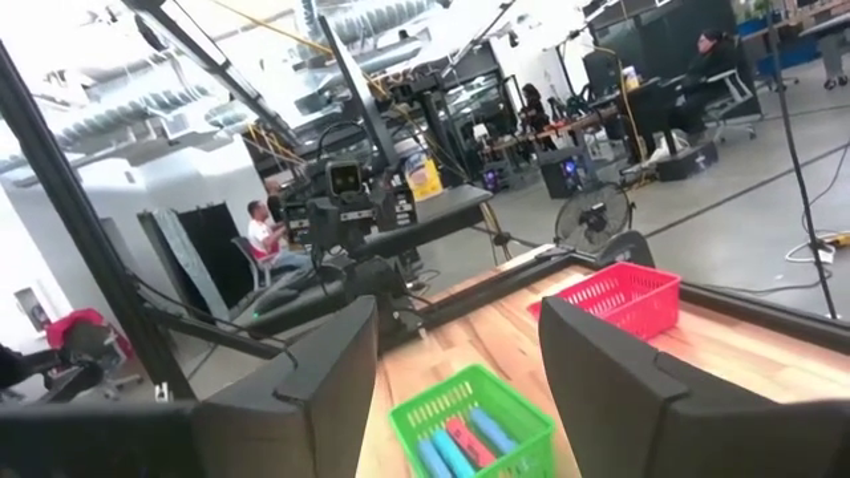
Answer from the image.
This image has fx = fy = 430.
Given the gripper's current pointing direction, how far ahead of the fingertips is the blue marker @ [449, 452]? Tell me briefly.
About 21.7 cm along the axis.
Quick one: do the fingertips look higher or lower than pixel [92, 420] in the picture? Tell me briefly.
In the picture, the fingertips appear higher than pixel [92, 420].
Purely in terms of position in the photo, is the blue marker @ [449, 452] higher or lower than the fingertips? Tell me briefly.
The blue marker @ [449, 452] is lower in the photo.
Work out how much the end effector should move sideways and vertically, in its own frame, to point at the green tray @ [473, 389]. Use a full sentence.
It's 4.6 cm right and 25.8 cm down in the gripper's frame.
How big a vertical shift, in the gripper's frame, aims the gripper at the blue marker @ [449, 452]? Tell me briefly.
27.7 cm down in the tool frame.
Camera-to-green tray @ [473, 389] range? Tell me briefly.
It's about 46.5 cm away.
